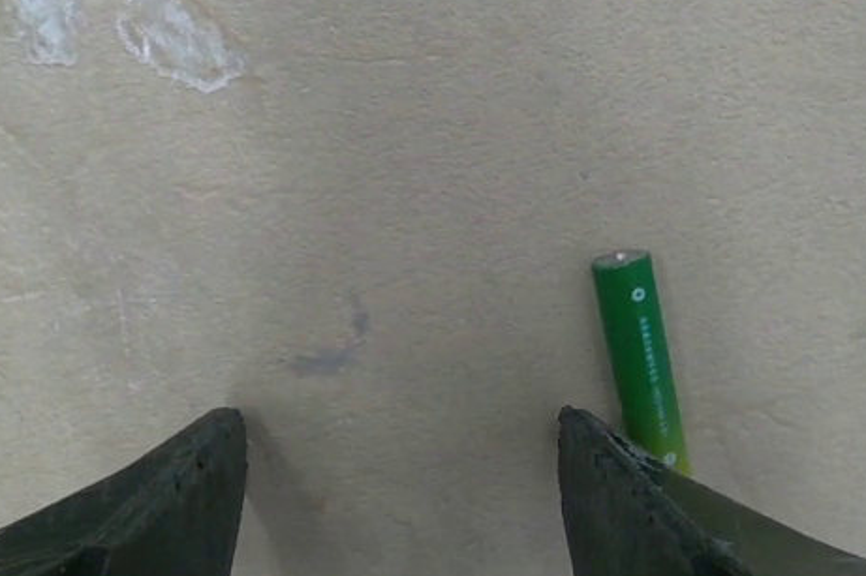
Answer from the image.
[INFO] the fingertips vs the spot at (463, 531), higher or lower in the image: higher
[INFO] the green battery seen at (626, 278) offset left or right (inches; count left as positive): -1.6
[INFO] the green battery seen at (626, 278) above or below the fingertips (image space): above
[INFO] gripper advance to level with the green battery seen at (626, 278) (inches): 0.7
